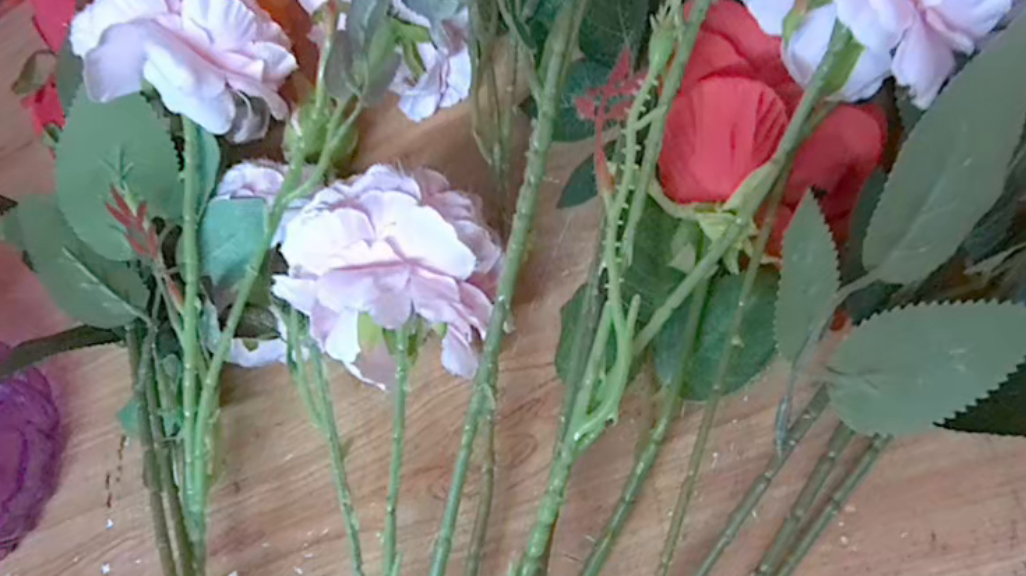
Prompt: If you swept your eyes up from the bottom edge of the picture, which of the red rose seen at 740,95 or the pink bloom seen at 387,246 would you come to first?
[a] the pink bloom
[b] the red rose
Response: a

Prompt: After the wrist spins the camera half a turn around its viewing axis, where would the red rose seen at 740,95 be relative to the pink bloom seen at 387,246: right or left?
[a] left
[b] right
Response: a

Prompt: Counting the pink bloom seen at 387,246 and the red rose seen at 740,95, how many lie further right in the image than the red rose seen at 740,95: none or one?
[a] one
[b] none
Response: b

